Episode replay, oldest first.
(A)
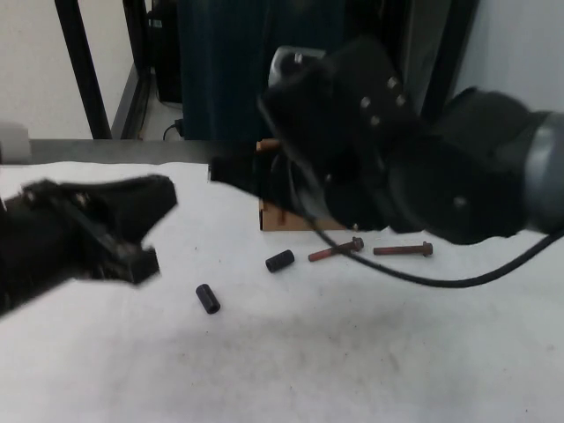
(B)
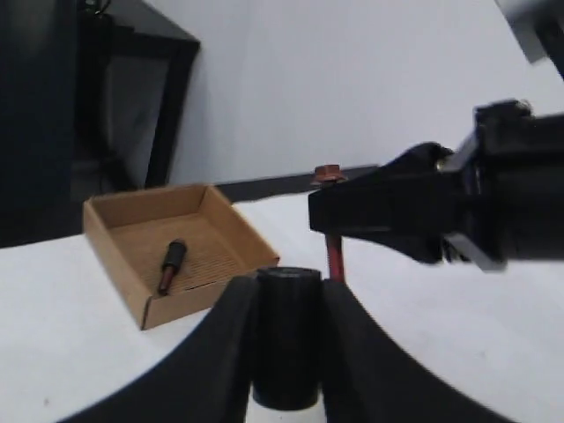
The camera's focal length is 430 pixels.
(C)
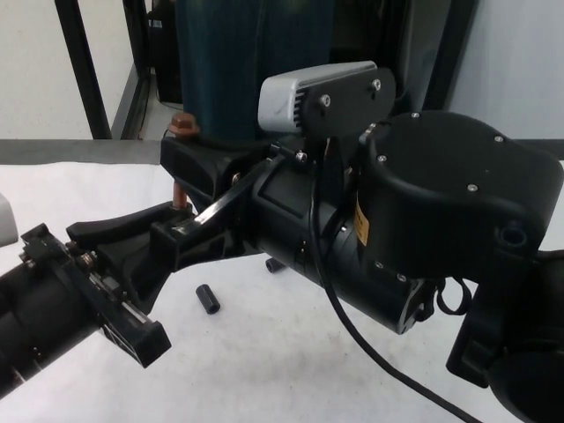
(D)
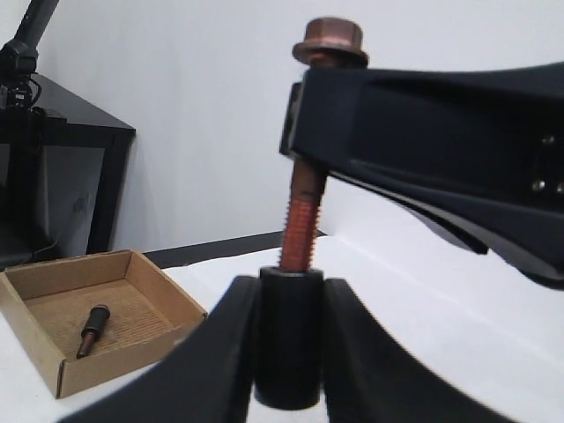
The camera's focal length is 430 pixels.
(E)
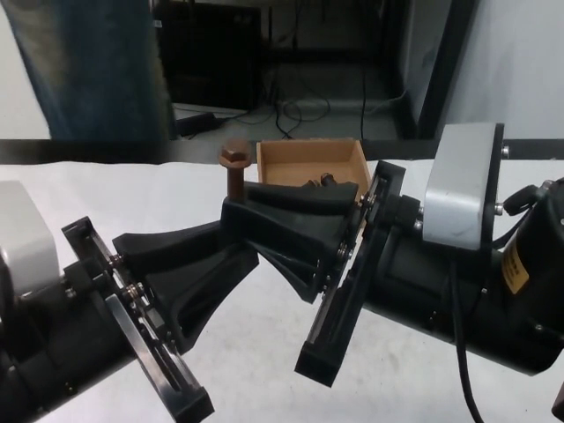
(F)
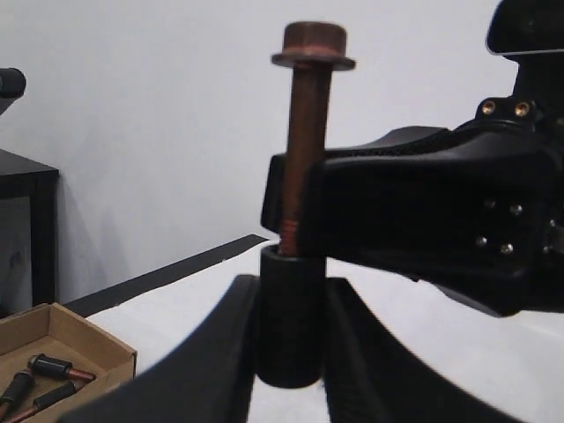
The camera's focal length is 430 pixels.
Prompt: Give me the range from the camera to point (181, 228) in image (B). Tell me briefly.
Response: Approximately 52.9 cm.

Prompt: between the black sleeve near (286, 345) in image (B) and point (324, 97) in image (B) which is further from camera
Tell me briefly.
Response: point (324, 97) in image (B)

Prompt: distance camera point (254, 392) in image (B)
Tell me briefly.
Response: Approximately 10.7 cm.

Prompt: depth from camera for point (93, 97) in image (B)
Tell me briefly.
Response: Around 200.9 cm.

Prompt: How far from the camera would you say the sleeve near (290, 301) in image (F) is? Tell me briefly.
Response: 10.6 cm.

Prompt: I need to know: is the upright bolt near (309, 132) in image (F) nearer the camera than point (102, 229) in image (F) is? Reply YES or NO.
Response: YES.

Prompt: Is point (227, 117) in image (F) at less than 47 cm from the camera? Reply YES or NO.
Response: NO.

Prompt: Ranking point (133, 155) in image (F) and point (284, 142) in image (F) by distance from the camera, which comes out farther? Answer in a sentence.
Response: The farther one is point (133, 155) in image (F).

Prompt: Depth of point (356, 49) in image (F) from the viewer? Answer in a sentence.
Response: The depth is 75.9 cm.

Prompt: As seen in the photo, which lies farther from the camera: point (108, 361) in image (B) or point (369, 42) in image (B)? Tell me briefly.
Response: Looks like point (369, 42) in image (B).

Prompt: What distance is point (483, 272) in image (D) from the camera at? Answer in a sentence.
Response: That's 74.4 cm.

